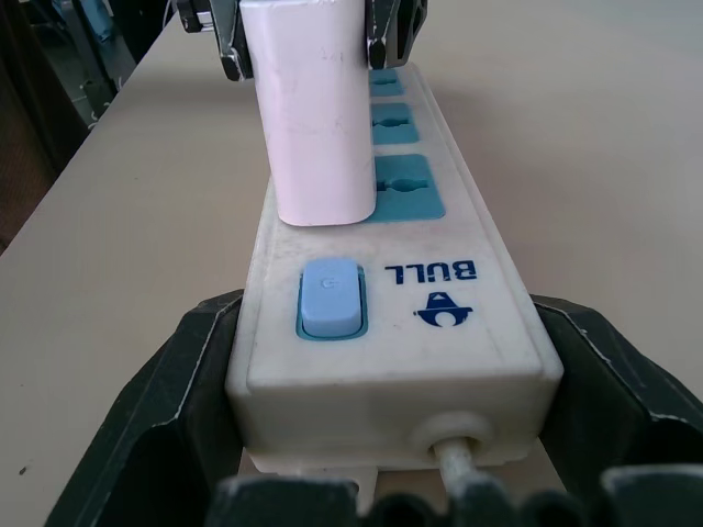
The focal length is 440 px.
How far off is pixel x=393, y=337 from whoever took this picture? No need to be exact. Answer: 7 centimeters
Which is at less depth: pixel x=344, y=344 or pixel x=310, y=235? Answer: pixel x=344, y=344
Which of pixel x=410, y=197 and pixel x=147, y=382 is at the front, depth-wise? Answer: pixel x=147, y=382
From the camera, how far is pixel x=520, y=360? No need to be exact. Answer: 7 centimeters
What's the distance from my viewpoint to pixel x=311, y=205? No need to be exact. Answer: 9 centimeters
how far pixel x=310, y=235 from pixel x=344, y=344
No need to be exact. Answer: 3 centimeters
